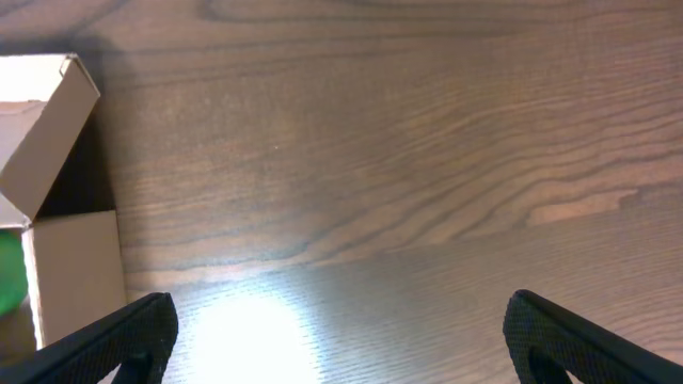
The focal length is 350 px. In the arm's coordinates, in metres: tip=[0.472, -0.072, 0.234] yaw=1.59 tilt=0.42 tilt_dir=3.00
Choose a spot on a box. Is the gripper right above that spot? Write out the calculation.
Box: at (36, 99)
Spot straight below the gripper: (322, 222)
Gap right in the picture ≈ -0.256 m
Gap up in the picture ≈ 0.112 m
Picture right, in the arm's axes = (cos(yaw), sin(yaw)) = (cos(1.59), sin(1.59)) = (-0.019, 1.000)
Picture up, in the arm's axes = (-sin(yaw), cos(yaw)) = (-1.000, -0.019)
Move = gap right × picture right + gap up × picture up = -0.256 × (-0.019, 1.000) + 0.112 × (-1.000, -0.019) = (-0.107, -0.258) m
Target = tip + move = (0.472, -0.072) + (-0.107, -0.258) = (0.365, -0.330) m
Length of the move = √((-0.107)² + (-0.258)²) = 0.279 m
Lined up (within 0.02 m)? 0.279 ≥ 0.02, so no
